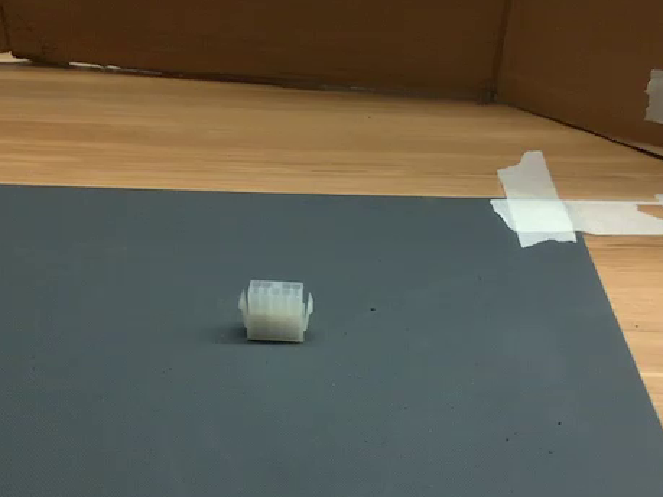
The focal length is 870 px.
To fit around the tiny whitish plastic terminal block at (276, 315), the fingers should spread 0.030 meters.
